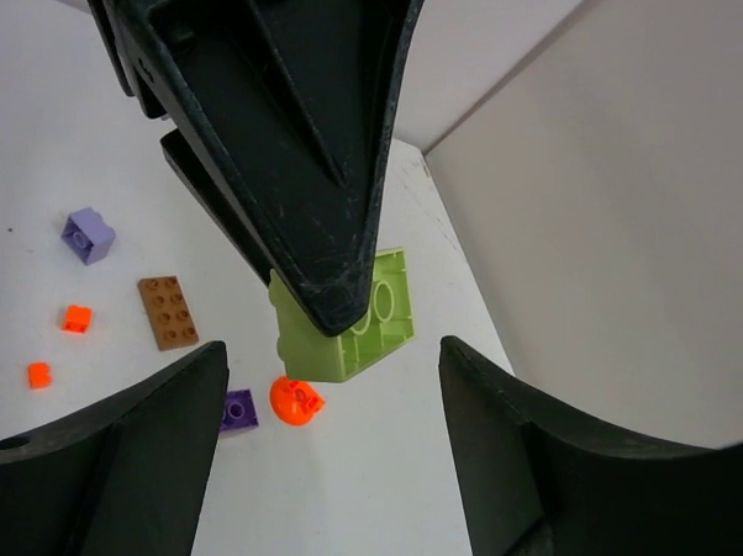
### Right or left — which way should the gripper go to back away from the rounded orange lego at (x=294, y=400)?
A) right
B) left
A

### would the small green brick at (x=316, y=358) travel farther from the camera or closer to it on its way to the rounded orange lego at (x=294, y=400)?
A) closer
B) farther
B

### Destination is the purple brick at (x=89, y=237). Moving the small green brick at (x=316, y=358) there: closer to the camera or farther from the camera?
A) closer
B) farther
B

### The purple brick at (x=89, y=237) is the target. Which way does the small green brick at (x=316, y=358) have to move in the image to reach it, right or left?
A) right
B) left
B

### which way does the rounded orange lego at (x=294, y=400) move in the image to get to the purple brick at (x=89, y=237), up or down?
A) down
B) up
B

### As seen in the frame, should the purple brick at (x=89, y=237) be carried up or down to reach the small green brick at (x=316, y=358)?
A) up
B) down
B

